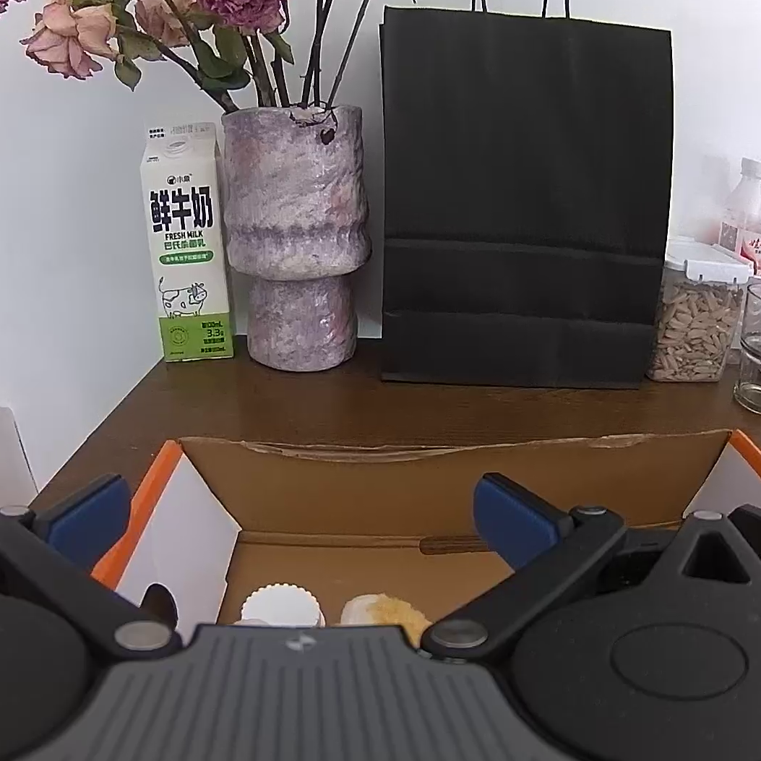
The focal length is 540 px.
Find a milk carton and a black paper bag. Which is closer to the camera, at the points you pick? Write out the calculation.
Milk carton: pixel (181, 182), depth ≈ 47.4 cm
Black paper bag: pixel (530, 133), depth ≈ 39.1 cm
Depths: 39.1 < 47.4
Closer to the camera: black paper bag
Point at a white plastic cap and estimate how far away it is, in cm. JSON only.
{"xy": [750, 162], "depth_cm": 39.4}
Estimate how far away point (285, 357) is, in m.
0.506
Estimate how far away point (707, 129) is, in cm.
42.4
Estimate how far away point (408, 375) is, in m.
0.480
